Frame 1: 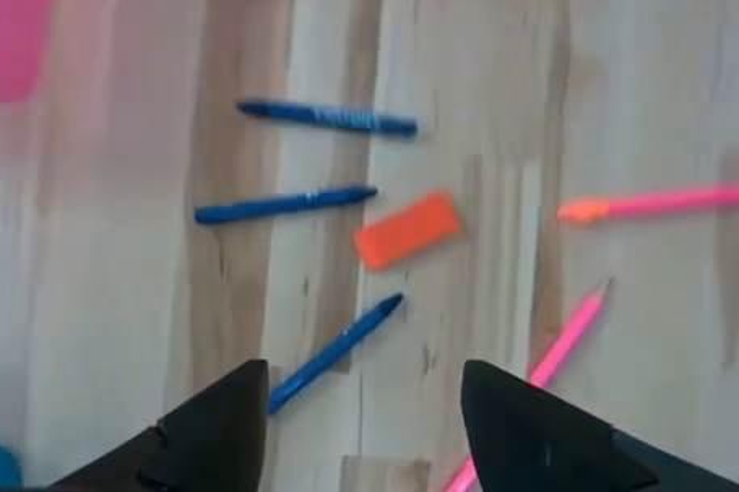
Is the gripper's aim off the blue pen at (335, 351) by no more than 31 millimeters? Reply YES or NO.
NO

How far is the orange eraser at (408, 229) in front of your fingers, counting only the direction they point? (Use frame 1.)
159 millimeters

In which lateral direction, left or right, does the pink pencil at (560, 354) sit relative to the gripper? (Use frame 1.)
right

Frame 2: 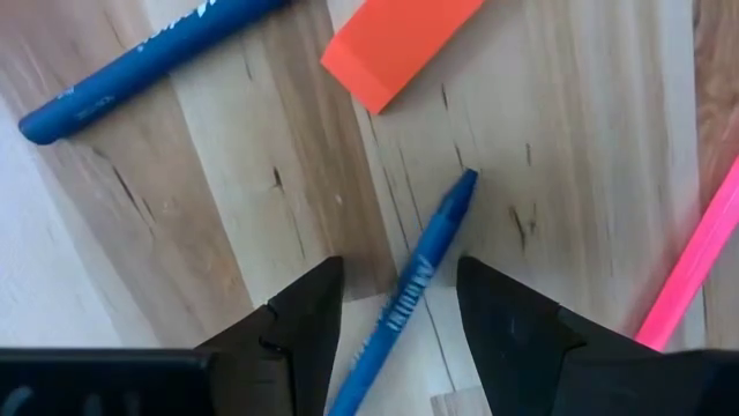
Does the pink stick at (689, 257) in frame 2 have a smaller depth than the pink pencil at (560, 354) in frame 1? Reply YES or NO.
YES

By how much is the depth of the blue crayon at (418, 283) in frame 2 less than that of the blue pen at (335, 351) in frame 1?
153 millimeters

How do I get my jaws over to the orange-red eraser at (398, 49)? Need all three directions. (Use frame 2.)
4 millimeters to the left / 61 millimeters up / 1 millimeter back

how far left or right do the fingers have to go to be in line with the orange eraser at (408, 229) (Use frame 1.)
29 millimeters to the right

